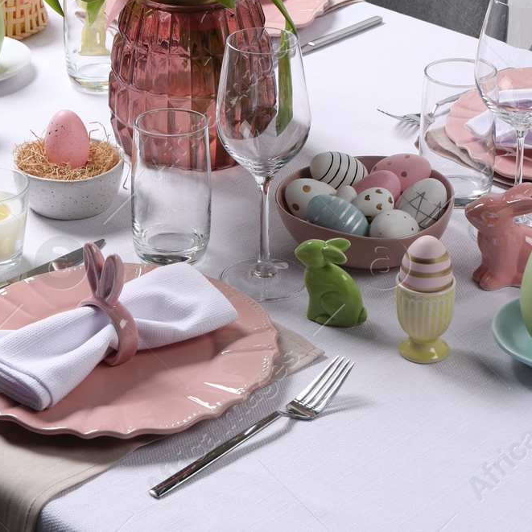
grip width for the wine glass near <261, 137>:
7 cm
viewer distance to the pink ruffled plate near <129, 383>:
141 cm
the wine glass near <261, 137> longest visible dimension:
21 cm
